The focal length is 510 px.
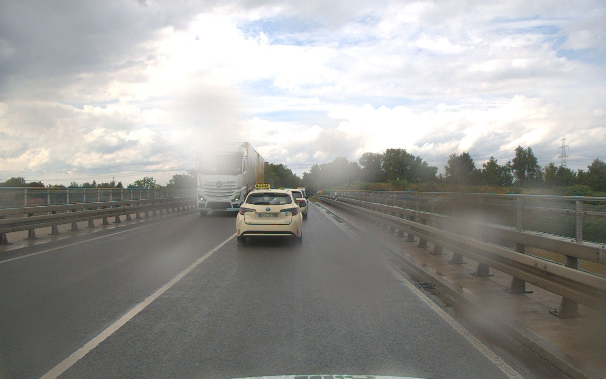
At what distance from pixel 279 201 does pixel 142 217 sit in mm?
13051

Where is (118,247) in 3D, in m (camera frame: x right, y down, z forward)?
(-4.68, 1.44, 12.59)

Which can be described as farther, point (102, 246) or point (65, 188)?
point (65, 188)

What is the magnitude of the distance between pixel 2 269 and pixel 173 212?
20.3 m

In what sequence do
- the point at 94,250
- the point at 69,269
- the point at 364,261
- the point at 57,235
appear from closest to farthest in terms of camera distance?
the point at 69,269, the point at 364,261, the point at 94,250, the point at 57,235

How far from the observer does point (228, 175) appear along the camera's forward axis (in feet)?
92.2

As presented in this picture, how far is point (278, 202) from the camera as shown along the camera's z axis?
12921 mm

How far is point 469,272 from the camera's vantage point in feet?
28.3

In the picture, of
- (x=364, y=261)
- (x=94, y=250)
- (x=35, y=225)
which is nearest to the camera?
(x=364, y=261)

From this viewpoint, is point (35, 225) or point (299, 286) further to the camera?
point (35, 225)

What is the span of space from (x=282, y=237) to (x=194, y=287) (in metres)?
5.46

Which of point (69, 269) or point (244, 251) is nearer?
point (69, 269)

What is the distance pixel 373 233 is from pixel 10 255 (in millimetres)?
9815

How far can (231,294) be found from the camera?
7.27 m

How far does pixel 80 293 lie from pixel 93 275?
4.76 feet

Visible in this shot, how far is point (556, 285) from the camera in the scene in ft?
18.2

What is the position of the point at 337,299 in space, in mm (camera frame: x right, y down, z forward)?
(401, 1455, 6872)

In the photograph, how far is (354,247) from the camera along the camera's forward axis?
42.8 feet

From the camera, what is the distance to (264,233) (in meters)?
12.8

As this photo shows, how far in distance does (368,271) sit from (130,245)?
6.74m

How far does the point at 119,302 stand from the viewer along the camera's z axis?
6.77m

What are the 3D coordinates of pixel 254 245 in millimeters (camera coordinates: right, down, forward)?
(-1374, 1456, 13145)

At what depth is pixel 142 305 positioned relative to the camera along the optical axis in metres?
6.53
